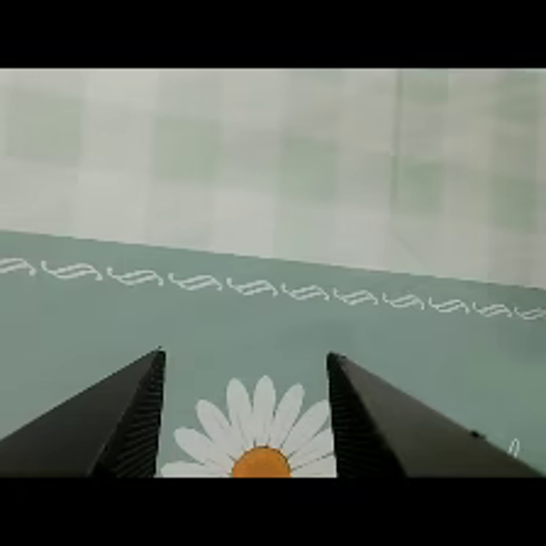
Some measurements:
more remote of the point at [69, 162] and the point at [459, 220]: the point at [459, 220]
estimated depth of the point at [398, 130]: 38.3cm
Euclidean distance the point at [201, 98] to the point at [71, 181]: 9.0cm
line length the point at [227, 193] to the point at [69, 162]: 9.1cm
